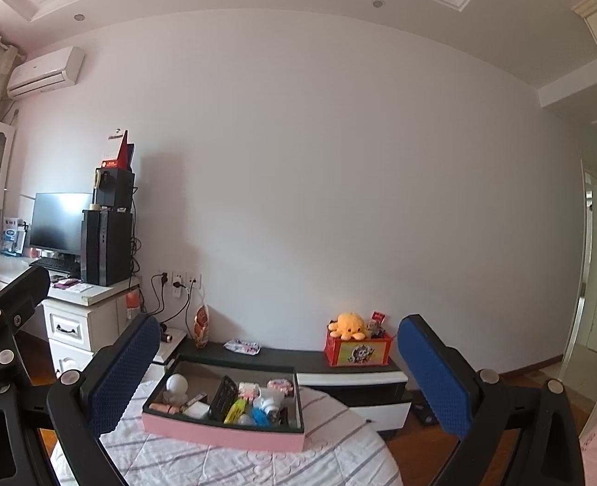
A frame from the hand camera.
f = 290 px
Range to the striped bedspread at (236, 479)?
0.31 m
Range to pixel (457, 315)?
1.68 m
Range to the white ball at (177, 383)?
0.47 m
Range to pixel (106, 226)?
1.12 m
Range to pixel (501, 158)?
1.70 m
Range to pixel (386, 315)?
1.63 m
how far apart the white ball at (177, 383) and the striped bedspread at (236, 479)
0.23 m
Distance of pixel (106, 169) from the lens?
1.17 m
